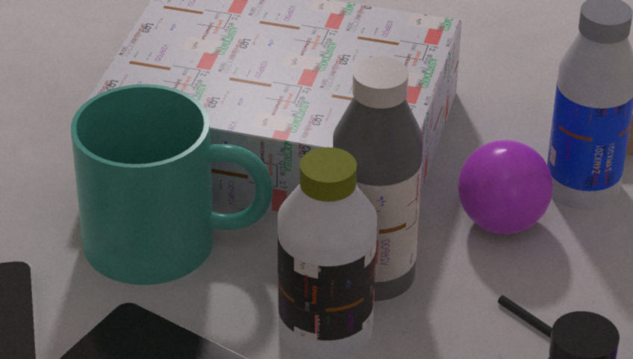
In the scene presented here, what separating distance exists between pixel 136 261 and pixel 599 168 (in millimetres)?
286

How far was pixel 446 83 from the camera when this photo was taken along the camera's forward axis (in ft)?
3.55

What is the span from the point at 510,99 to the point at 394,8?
13.3cm

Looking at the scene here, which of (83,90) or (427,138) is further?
(83,90)

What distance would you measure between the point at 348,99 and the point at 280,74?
4.9cm

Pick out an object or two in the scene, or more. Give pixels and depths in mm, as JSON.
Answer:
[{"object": "bottle", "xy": [386, 166], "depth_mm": 919}]

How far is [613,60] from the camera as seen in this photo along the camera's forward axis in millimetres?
985

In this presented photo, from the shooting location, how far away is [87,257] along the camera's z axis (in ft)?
3.29

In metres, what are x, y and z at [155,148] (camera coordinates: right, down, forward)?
(-0.097, -0.019, 1.022)

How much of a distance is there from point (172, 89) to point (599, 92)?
0.25 meters

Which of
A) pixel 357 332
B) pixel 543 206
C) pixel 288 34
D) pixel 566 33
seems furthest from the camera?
pixel 566 33

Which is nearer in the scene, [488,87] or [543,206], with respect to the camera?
[543,206]

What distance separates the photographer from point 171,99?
0.99 meters

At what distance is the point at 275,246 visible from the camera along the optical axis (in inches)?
40.06

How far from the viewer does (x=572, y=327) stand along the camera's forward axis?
0.76m

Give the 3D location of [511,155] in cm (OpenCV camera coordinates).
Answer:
(11.5, -1.4, 99.8)

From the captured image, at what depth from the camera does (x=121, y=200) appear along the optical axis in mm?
951

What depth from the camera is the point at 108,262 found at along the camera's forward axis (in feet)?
3.23
